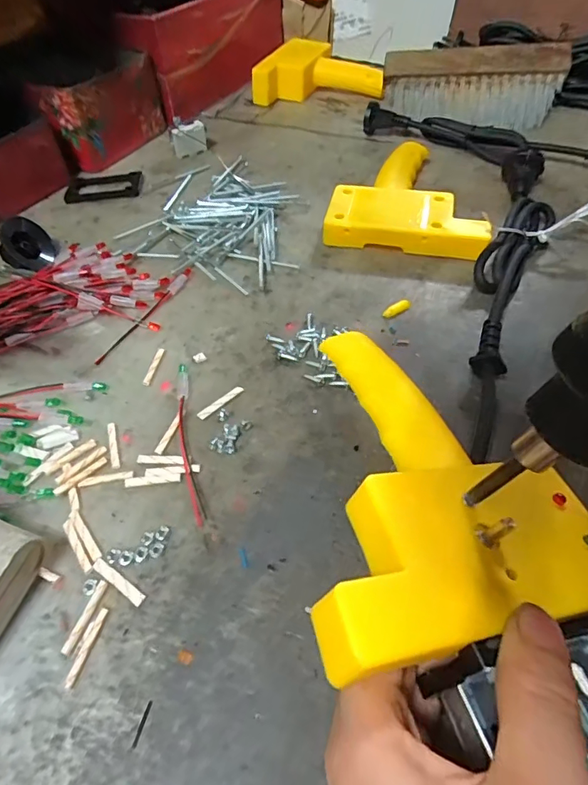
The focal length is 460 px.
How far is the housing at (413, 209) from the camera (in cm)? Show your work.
Edges: (322, 226), (492, 226)
Real span ≈ 15.1 cm
Span in the image = 492 - 322 = 170 px
Depth = focal length * real span / span in the image = 460 * 15.1 / 170 = 40.9 cm
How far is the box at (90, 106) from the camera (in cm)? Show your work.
Edges: (41, 112), (155, 71)
Real span ≈ 13.5 cm
Span in the image = sqrt((155 - 41)^2 + (112 - 71)^2) = 121 px
Depth = focal length * real span / span in the image = 460 * 13.5 / 121 = 51.3 cm
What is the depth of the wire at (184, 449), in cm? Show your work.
Edges: (179, 367), (198, 527)
Real span ≈ 9.4 cm
Span in the image = sqrt((198 - 179)^2 + (527 - 367)^2) = 161 px
Depth = focal length * real span / span in the image = 460 * 9.4 / 161 = 26.9 cm
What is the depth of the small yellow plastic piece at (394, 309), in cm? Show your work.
Edges: (382, 317), (410, 301)
Real span ≈ 2.3 cm
Span in the image = sqrt((410 - 382)^2 + (317 - 301)^2) = 32 px
Depth = focal length * real span / span in the image = 460 * 2.3 / 32 = 33.1 cm
